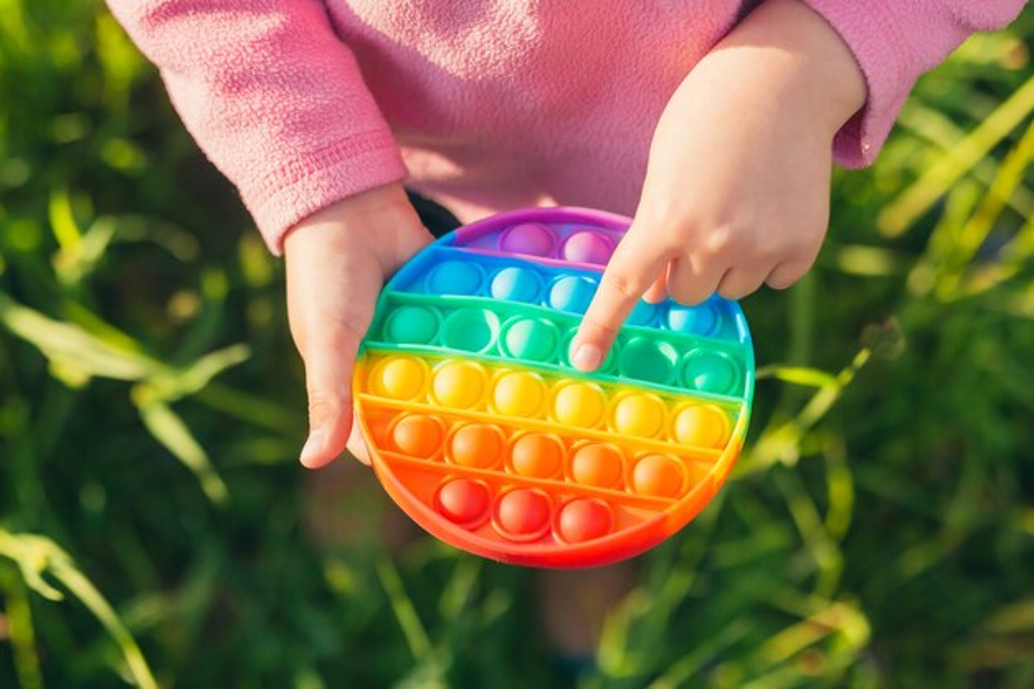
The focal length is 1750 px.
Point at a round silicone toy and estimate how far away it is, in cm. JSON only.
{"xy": [539, 413], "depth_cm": 55.1}
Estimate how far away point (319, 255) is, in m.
0.556
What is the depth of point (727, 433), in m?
0.547
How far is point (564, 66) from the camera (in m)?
0.562
